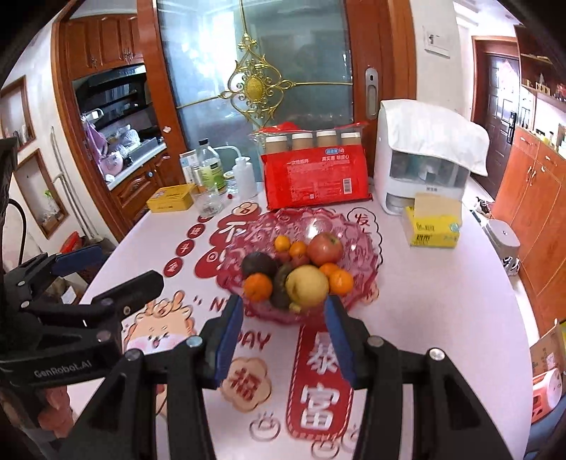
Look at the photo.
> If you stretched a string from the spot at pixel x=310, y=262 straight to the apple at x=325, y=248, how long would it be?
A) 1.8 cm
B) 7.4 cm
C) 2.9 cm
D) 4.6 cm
D
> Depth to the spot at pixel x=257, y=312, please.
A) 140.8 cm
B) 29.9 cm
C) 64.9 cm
B
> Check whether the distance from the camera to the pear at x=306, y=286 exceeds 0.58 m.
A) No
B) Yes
A
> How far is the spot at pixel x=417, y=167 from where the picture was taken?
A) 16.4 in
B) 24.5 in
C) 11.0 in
A
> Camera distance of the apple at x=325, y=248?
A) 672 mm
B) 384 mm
B
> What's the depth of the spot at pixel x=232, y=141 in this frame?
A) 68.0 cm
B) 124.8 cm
A
